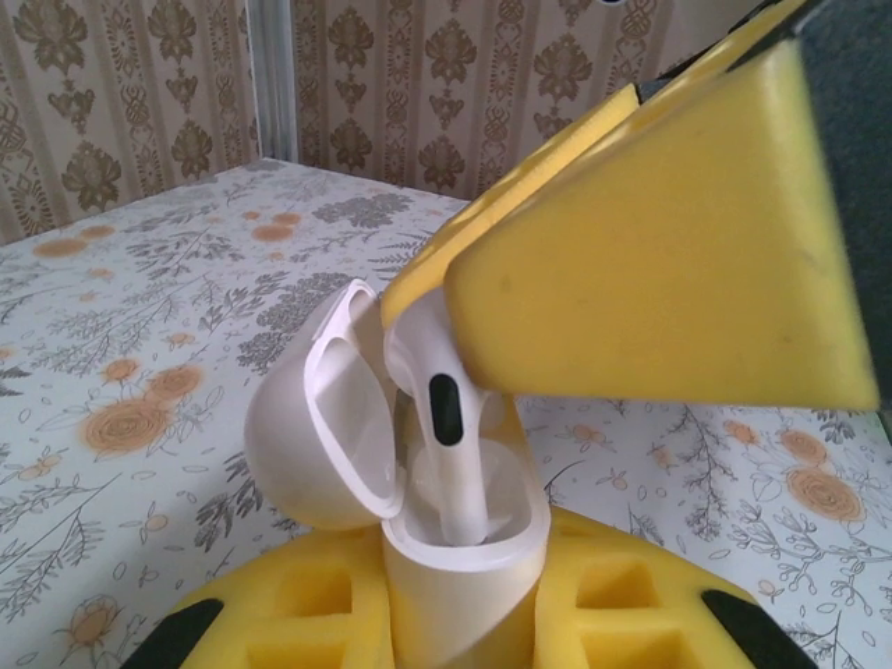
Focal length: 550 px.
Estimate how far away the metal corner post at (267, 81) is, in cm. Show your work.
True size ≈ 5.5 cm
Edge pixels: (253, 82), (294, 80)
Apparent size = sqrt((294 - 253)^2 + (82 - 80)^2) = 41 px
Distance from the camera = focal length * true size / apparent size = 550 * 5.5 / 41 = 73.8 cm
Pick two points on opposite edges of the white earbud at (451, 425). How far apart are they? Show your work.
True size ≈ 2.9 cm
Edge pixels: (411, 305), (487, 529)
Apparent size = sqrt((487 - 411)^2 + (529 - 305)^2) = 237 px
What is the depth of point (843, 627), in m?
0.242
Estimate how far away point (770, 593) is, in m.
0.253
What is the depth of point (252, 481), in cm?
28.0
